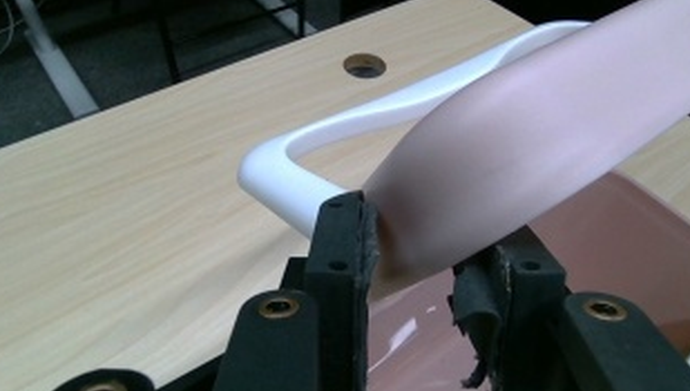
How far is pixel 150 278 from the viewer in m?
0.37

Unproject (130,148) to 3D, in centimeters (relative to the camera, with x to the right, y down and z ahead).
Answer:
(-19.7, -4.3, 45.9)

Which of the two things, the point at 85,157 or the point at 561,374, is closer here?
the point at 561,374

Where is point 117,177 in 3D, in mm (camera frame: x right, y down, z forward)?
(-198, -15, 435)

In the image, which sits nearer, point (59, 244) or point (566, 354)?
point (566, 354)

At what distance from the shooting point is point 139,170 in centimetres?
44.1

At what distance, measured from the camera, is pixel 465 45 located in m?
0.60

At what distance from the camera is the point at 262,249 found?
39.1cm

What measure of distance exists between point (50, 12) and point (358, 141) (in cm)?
173.6

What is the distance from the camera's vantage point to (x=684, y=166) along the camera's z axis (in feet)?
1.55

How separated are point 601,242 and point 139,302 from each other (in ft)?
1.07

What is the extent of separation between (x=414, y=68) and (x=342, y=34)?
0.344ft

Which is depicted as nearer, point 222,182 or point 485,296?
point 485,296

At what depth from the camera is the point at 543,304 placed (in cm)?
7.5

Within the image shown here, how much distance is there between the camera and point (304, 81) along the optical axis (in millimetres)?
537

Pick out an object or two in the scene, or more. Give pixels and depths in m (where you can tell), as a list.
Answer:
- white handle (345, 132)
- lid (588, 110): 0.079 m

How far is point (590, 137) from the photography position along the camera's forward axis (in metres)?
0.08

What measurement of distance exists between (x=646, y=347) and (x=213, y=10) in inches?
77.01
